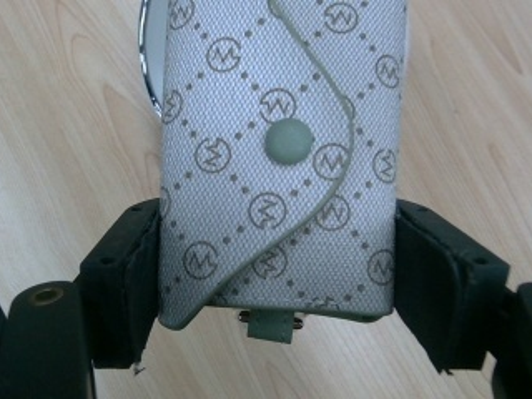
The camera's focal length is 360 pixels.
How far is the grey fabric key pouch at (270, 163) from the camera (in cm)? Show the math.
Physical span ≈ 5.0 cm
Edges: (163, 163), (395, 165)
Span in the image = sqrt((395 - 163)^2 + (165 - 163)^2) = 232 px
Depth = focal length * physical span / span in the image = 360 * 5.0 / 232 = 7.8 cm
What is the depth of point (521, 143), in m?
0.27
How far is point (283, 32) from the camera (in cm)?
7.5
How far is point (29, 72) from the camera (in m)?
0.25
